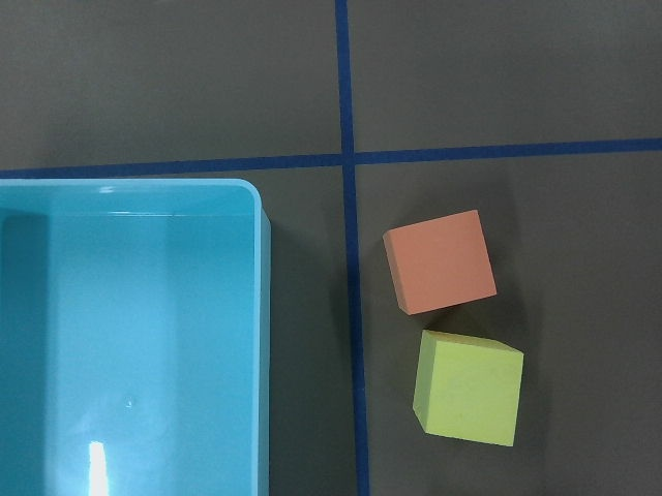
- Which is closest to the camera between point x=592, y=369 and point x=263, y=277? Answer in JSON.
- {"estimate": "point x=263, y=277"}
